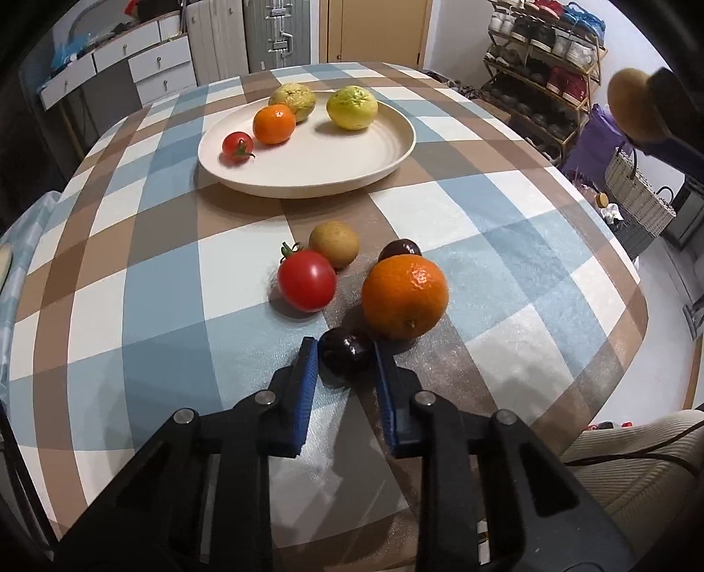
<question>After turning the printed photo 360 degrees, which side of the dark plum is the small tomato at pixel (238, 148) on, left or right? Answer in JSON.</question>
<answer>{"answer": "left"}</answer>
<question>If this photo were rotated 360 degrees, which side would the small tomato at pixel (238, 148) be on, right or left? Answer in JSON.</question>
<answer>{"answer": "left"}</answer>
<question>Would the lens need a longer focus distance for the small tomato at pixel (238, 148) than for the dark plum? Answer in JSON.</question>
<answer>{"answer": "yes"}</answer>
